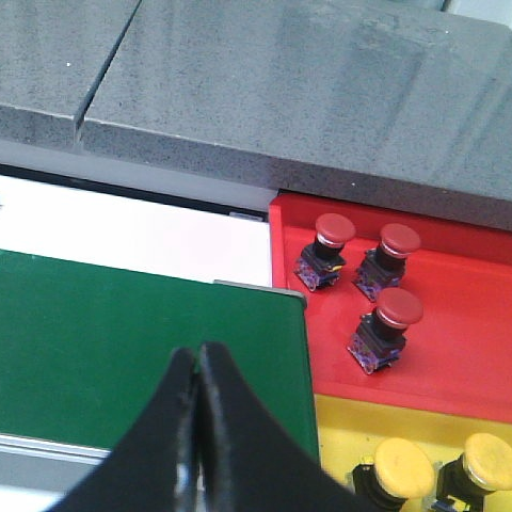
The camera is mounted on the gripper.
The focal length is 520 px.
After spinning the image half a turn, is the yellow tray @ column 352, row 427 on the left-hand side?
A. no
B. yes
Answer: B
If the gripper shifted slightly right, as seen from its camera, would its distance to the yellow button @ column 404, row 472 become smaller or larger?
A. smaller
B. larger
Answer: A
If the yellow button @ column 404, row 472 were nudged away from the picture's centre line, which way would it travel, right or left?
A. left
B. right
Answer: B
